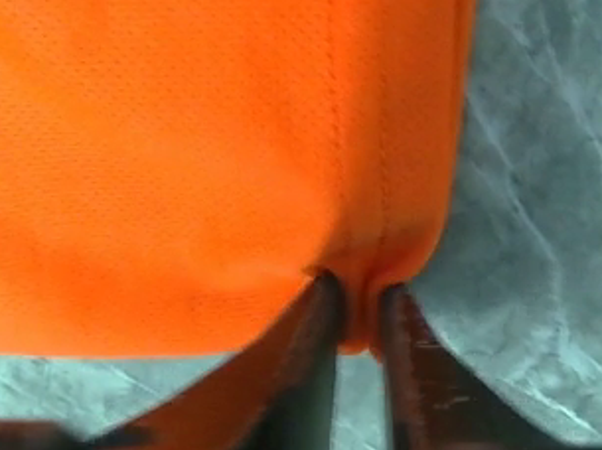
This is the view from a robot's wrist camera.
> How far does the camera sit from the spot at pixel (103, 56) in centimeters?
12.6 cm.
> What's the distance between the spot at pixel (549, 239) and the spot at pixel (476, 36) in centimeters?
4.2 cm.
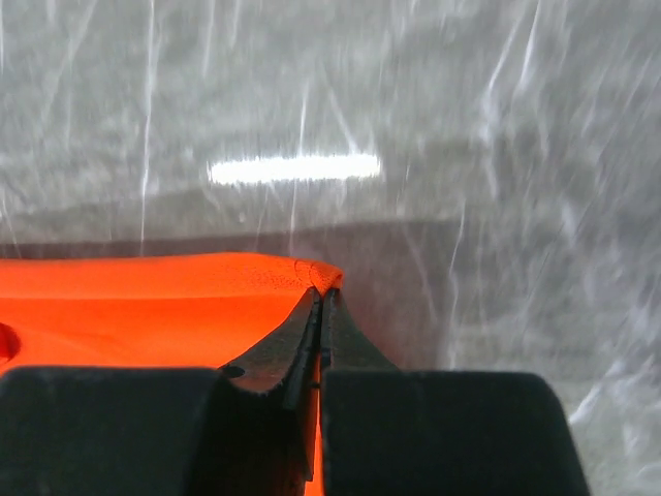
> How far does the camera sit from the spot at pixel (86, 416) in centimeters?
3.2 cm.
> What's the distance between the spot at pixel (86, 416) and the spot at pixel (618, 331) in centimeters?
21.7 cm.
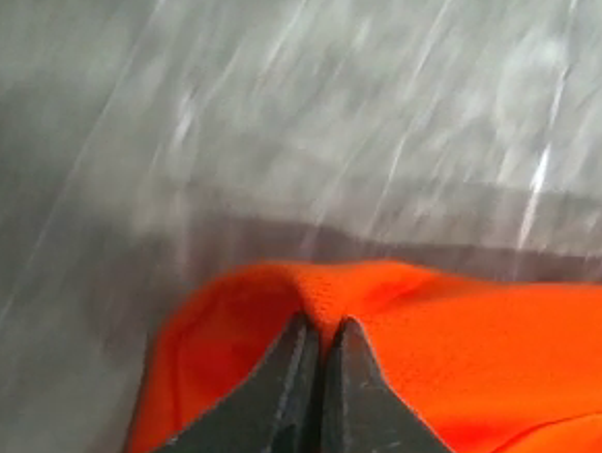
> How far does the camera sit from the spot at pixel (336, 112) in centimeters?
18.9 cm.
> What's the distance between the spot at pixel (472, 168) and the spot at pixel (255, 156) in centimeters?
7.7 cm.
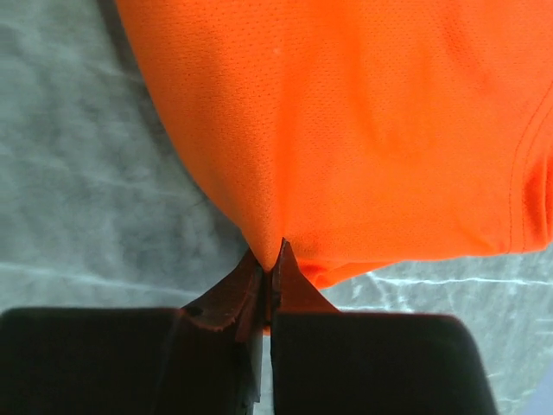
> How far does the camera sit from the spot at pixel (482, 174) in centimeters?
18.7 cm.
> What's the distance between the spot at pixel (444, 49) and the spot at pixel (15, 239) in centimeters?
17.2 cm.
